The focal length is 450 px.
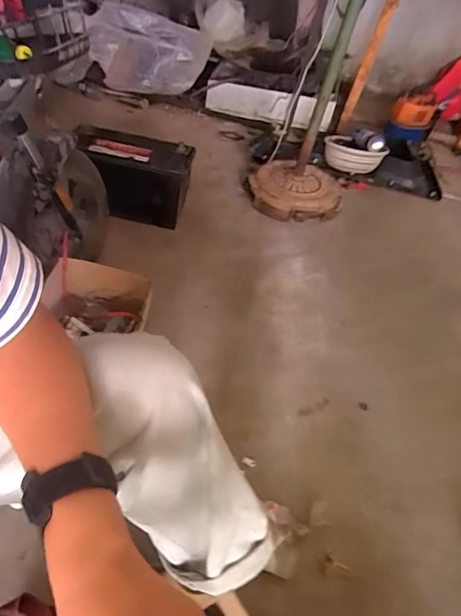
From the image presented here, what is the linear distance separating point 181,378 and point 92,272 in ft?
2.82

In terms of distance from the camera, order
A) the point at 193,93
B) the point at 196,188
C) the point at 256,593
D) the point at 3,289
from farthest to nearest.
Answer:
the point at 193,93 > the point at 196,188 > the point at 256,593 > the point at 3,289

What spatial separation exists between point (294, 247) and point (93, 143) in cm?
72.2

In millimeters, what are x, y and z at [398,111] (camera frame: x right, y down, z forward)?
(700, -816, 2197)

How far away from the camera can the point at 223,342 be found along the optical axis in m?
1.25

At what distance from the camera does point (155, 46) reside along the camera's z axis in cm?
199.0

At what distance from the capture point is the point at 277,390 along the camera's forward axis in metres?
1.16

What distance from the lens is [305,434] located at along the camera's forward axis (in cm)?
107.3

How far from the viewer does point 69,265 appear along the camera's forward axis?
1.15 m

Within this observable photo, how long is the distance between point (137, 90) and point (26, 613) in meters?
2.11

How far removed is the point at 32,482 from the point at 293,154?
74.67 inches

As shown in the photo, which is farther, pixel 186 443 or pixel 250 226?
pixel 250 226

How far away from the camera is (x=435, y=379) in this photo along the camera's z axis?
4.259 ft

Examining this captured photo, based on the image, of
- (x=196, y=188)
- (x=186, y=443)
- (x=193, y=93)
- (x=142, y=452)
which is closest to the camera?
(x=142, y=452)

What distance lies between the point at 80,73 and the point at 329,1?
998mm

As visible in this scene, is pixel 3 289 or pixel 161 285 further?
pixel 161 285

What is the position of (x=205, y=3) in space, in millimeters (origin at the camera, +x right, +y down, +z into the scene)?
(-147, -1454, 2432)

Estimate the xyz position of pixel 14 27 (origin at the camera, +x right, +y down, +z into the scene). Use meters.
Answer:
(-0.512, -0.647, 1.097)

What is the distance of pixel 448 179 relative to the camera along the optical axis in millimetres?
2178

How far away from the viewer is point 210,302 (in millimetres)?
1355

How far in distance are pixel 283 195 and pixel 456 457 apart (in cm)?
102.7

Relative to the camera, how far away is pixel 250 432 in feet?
3.50

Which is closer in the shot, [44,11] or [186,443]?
[186,443]
